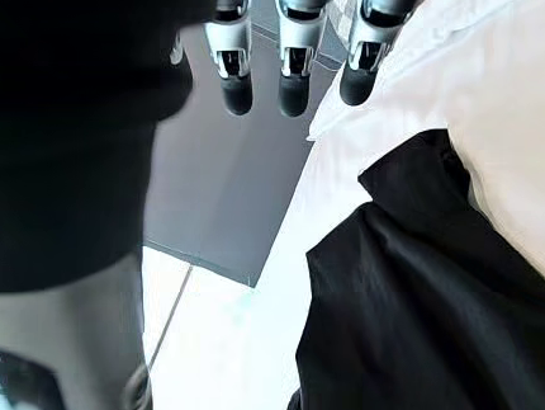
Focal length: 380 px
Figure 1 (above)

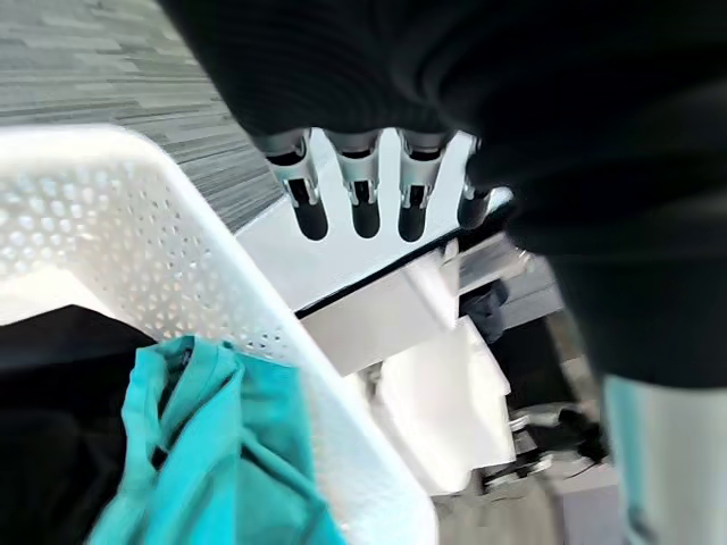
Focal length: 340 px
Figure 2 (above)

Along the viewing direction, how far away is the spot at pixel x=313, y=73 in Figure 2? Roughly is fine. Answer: 7 cm
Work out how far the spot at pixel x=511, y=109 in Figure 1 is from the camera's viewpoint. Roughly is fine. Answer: 26 cm
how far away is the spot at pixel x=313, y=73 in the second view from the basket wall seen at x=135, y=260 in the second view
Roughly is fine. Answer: 20 cm
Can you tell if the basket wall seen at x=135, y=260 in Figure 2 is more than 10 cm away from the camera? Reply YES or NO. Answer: YES
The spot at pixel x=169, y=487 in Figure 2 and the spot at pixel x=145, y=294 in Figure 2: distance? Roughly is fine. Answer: 12 cm
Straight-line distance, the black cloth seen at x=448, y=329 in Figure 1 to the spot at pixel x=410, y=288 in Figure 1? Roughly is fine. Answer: 4 cm
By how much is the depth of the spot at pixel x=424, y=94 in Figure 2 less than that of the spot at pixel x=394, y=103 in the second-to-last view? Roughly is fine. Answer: 47 cm
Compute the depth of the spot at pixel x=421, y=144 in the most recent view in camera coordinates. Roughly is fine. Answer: 12 cm
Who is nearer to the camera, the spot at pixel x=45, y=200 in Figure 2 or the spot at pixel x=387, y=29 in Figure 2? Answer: the spot at pixel x=387, y=29 in Figure 2
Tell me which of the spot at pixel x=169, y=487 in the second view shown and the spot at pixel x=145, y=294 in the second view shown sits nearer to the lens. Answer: the spot at pixel x=169, y=487 in the second view shown
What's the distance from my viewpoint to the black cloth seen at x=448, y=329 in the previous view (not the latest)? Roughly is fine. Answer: 21 cm
